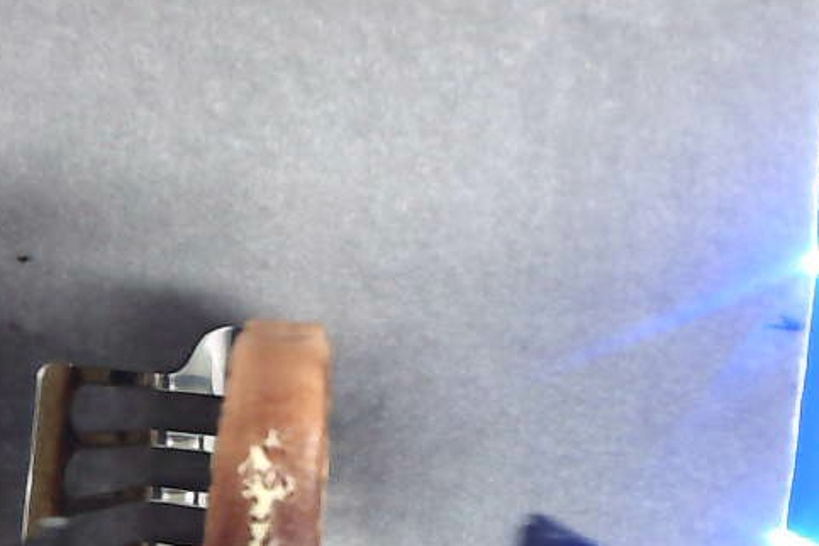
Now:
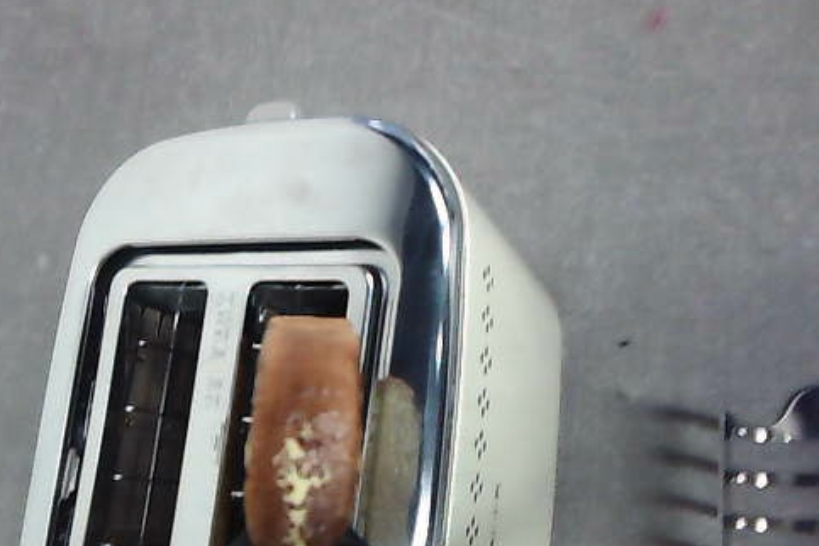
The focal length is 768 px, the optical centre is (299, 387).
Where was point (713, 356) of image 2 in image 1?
[123, 284]
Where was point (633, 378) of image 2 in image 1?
[31, 307]
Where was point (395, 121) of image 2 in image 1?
out of view
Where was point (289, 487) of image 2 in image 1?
moved
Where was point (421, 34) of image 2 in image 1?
out of view
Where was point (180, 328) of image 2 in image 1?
out of view
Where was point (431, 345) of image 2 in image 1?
out of view
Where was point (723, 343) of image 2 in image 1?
[136, 267]
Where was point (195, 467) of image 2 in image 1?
out of view
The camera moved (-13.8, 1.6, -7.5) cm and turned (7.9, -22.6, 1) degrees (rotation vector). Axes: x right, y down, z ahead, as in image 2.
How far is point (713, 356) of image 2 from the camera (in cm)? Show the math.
Same point in image 1: (123, 284)
Lens distortion: small
With the camera's turn undone = (123, 284) rotated by (-7.9, 22.6, -1) degrees = (430, 393)
Parallax in x = 430 - 713 = -283 px
Pixels from centre = 430 - 299 = 131 px
Depth = (focal length × move right - pixels from centre × move ahead) / parallax = (768 × (-13.8) - 131 × (-7.5)) / (-283) = (-10598.4 - (-982.5)) / (-283) = -9615.9 / (-283) = 34.0 cm
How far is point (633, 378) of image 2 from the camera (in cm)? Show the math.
Same point in image 1: (31, 307)
Lens distortion: small
With the camera's turn undone = (31, 307) rotated by (-7.9, 22.6, -1) degrees = (345, 418)
Parallax in x = 345 - 633 = -288 px
Pixels from centre = 345 - 299 = 46 px
Depth = (focal length × move right - pixels from centre × move ahead) / parallax = (768 × (-13.8) - 46 × (-7.5)) / (-288) = (-10598.4 - (-345)) / (-288) = -10253.4 / (-288) = 35.6 cm
